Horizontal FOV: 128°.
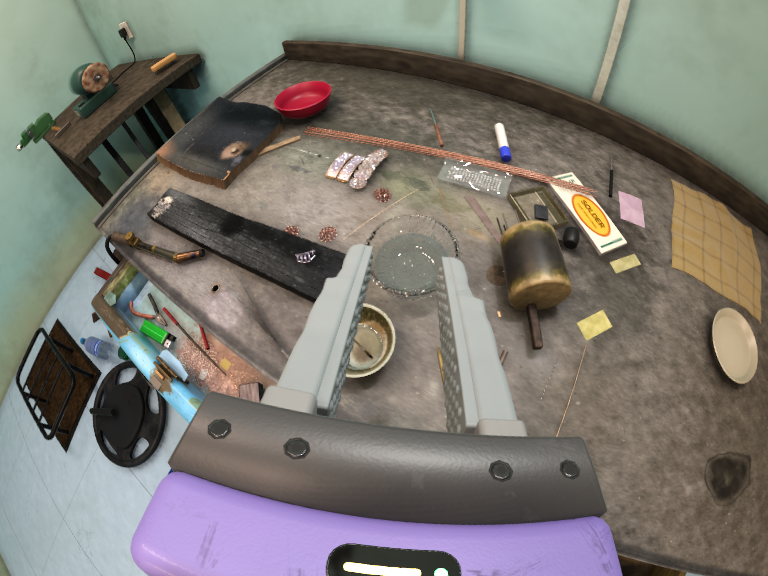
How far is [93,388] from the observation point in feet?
3.608

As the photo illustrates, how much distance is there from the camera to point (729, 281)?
1.010 ft

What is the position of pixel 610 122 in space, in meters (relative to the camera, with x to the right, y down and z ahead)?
(0.368, -0.269, 0.427)

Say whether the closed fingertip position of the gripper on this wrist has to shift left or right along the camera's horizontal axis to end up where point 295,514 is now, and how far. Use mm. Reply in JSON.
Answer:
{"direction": "left", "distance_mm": 24}

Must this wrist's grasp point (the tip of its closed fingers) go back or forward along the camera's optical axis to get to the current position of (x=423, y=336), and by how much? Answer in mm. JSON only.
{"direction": "forward", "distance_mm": 157}

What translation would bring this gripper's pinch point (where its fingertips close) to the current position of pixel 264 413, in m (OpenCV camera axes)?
(-0.033, 0.035, -0.108)

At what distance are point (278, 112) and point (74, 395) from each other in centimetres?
158.4

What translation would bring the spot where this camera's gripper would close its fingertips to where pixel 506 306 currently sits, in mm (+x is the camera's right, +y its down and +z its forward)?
(113, 29, 164)

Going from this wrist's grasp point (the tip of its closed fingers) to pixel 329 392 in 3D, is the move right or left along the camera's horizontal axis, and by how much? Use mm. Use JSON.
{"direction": "left", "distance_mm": 24}

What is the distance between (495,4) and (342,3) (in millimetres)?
309

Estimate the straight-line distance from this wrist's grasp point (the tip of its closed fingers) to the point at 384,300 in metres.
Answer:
0.181

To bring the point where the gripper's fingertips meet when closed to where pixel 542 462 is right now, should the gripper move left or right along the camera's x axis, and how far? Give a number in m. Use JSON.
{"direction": "right", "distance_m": 0.020}

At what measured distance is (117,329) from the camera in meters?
0.397

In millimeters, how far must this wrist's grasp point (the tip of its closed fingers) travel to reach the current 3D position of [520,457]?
120

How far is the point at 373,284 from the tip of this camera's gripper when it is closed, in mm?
190

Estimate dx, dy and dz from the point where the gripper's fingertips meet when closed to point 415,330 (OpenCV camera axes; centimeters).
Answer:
(2.0, 5.2, 16.1)

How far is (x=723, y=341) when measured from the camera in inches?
10.59

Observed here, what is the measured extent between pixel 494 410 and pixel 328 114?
56.0cm

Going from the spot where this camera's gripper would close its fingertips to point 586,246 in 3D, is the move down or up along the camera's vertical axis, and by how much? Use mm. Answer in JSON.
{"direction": "up", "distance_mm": 39}

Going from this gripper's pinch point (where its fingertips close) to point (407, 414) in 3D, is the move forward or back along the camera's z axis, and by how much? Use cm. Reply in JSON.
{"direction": "forward", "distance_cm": 12.3}
